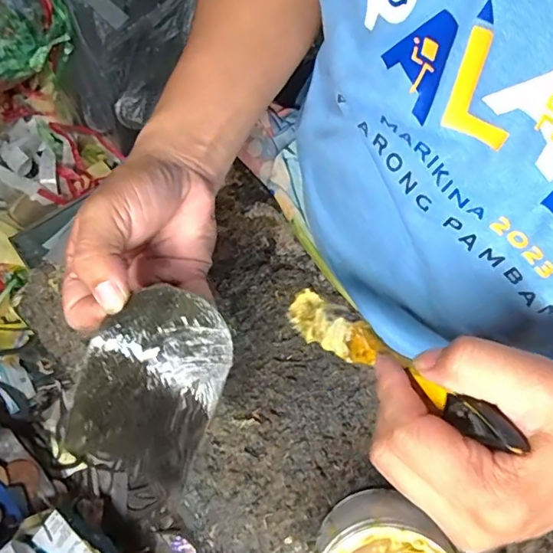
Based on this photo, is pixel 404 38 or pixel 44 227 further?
pixel 44 227

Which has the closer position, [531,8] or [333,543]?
[531,8]

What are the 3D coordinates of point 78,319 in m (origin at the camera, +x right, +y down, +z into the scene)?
(-0.113, 0.024, 0.282)

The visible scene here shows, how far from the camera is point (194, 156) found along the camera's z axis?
0.322 metres

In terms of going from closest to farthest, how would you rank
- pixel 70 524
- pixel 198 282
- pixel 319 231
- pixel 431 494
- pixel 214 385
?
pixel 431 494 → pixel 214 385 → pixel 198 282 → pixel 319 231 → pixel 70 524

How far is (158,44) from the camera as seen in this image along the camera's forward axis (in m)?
0.751

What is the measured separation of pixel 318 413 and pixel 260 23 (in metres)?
0.302

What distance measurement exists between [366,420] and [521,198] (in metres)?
0.246

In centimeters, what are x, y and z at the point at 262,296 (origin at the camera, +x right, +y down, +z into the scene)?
(-1.2, 1.7, 43.0)

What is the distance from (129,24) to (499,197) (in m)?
0.747

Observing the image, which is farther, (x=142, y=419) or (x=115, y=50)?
(x=115, y=50)

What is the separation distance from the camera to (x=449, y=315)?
0.309m

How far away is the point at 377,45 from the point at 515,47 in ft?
0.252

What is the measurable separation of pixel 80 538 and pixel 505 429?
72.7 cm

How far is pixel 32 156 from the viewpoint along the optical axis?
88.1cm

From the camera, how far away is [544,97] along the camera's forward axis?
0.196 metres

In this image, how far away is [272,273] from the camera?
433 millimetres

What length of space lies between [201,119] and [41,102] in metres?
0.683

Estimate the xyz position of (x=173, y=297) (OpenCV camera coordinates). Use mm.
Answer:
(-55, 11, 265)

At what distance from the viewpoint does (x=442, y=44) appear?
0.716ft

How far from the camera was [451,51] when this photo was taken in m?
0.214

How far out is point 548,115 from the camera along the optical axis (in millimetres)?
199

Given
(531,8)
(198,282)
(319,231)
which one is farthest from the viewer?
(319,231)
